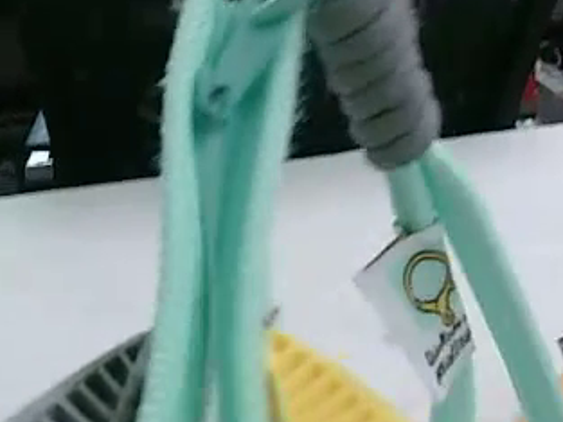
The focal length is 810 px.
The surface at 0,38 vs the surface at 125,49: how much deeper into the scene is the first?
approximately 37.7 inches

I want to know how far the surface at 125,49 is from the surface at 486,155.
approximately 11.6 inches

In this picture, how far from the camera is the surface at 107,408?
approximately 4.3 inches

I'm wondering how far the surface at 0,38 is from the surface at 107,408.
approximately 64.3 inches

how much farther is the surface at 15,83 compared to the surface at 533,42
approximately 37.0 inches

